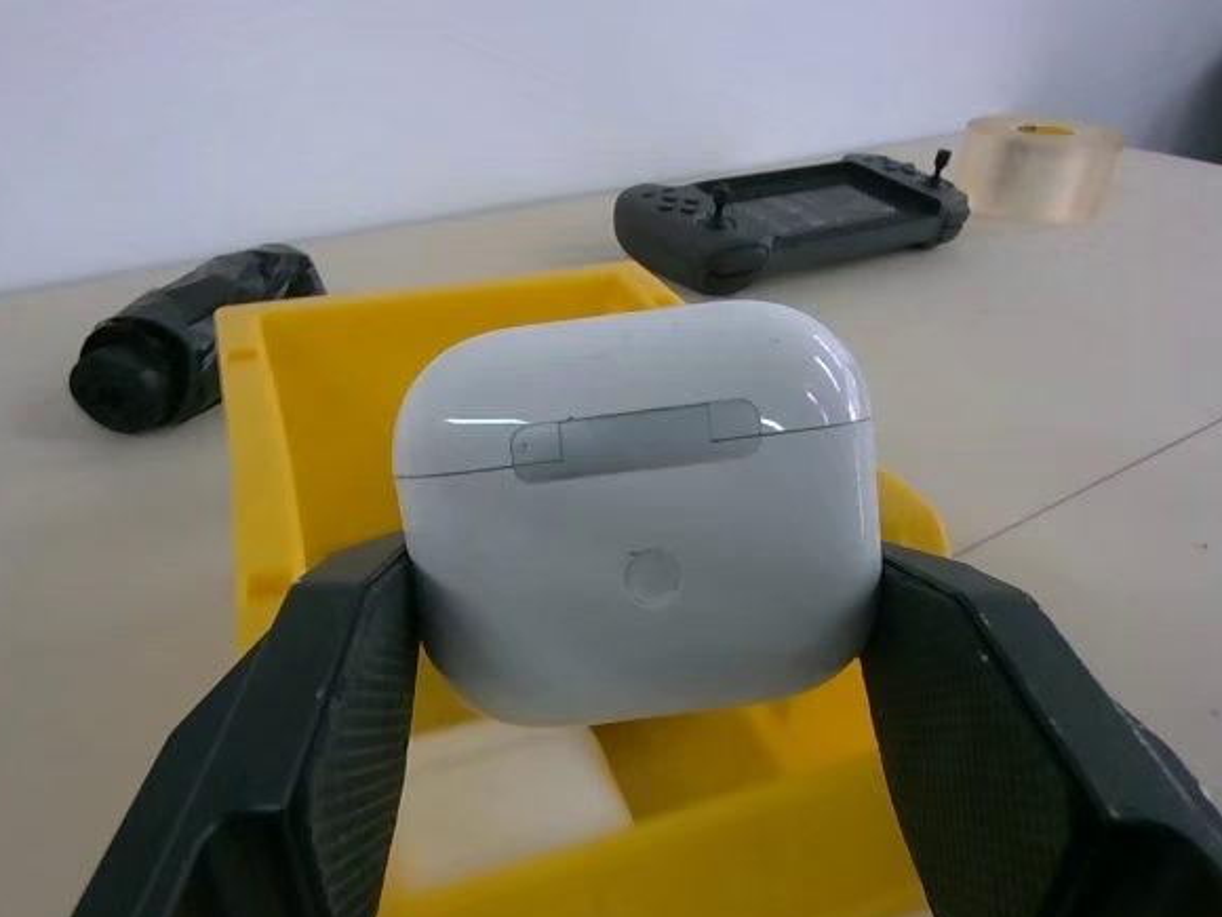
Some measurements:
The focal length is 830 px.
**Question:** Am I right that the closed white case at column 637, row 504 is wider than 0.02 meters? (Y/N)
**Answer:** Y

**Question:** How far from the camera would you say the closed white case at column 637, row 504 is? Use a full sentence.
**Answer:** From the lens, the closed white case at column 637, row 504 is about 8.7 centimeters away.

